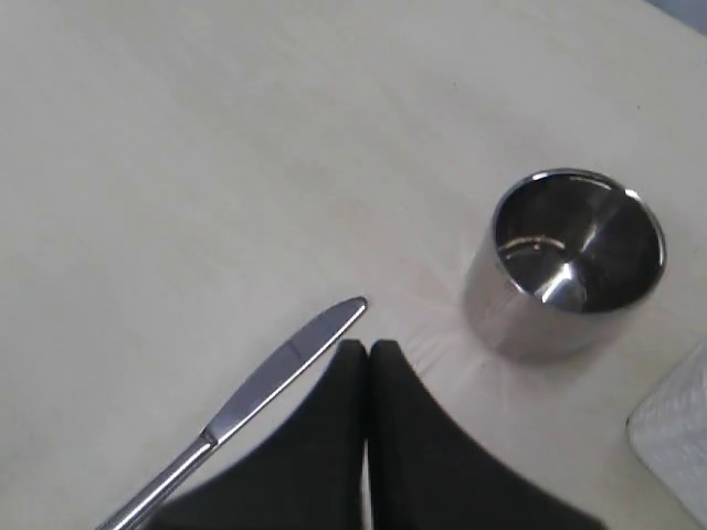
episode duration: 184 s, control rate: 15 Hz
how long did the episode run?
The episode ran for 184 s.
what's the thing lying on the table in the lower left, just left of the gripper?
a table knife
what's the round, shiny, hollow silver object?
a metal cup
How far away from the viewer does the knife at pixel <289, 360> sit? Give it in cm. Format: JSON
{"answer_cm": 27.3}
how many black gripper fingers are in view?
two
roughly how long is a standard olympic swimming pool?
An Olympic pool is 50 metres long.
